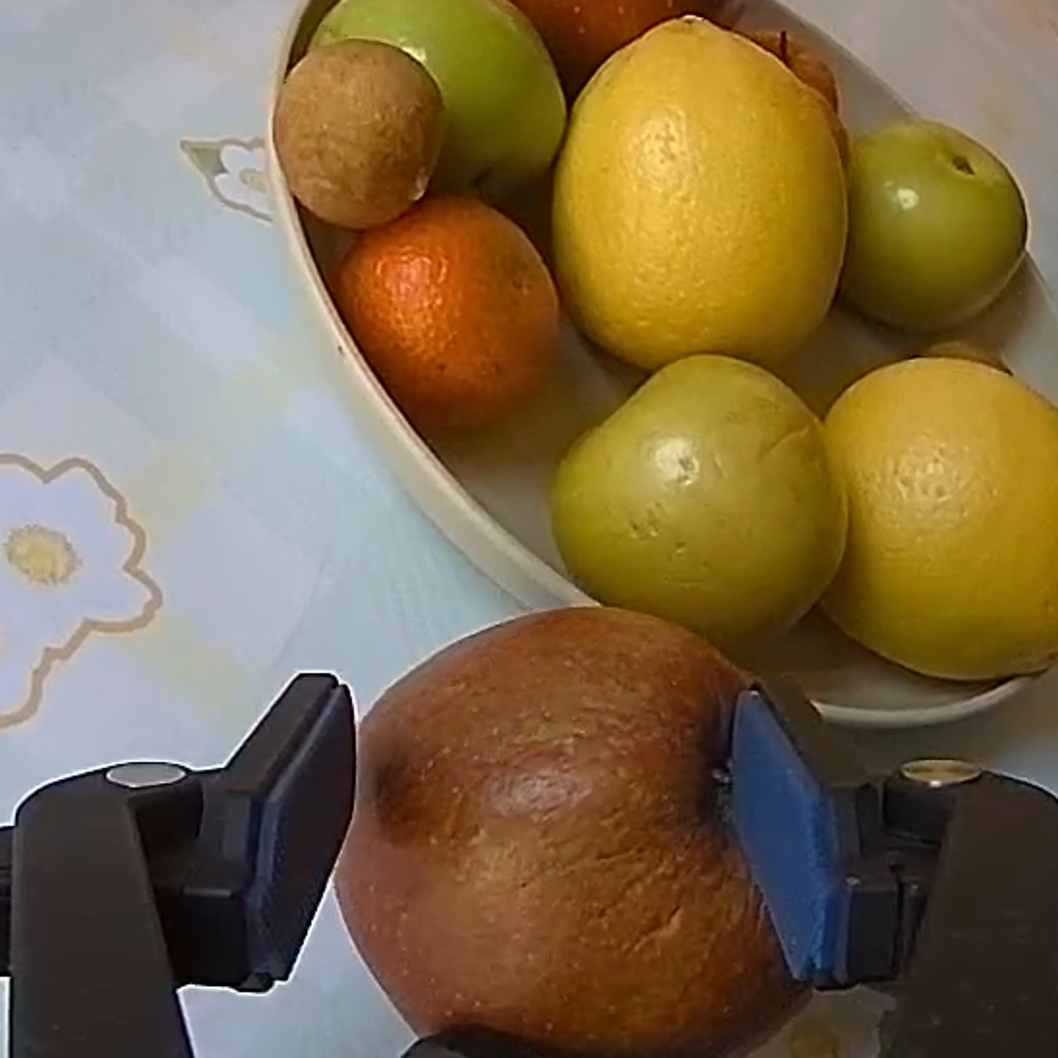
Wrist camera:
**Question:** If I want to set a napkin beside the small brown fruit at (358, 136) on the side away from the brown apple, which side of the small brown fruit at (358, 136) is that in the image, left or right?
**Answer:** left

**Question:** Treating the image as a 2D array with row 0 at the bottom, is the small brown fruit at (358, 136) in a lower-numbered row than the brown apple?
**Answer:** no

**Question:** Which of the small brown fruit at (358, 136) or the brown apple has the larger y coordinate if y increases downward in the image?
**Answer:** the brown apple

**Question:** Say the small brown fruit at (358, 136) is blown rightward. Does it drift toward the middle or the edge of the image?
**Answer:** the middle

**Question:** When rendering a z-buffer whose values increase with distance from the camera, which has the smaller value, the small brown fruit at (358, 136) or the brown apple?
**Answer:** the brown apple

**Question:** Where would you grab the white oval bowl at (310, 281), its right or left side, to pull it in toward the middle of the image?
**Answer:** right

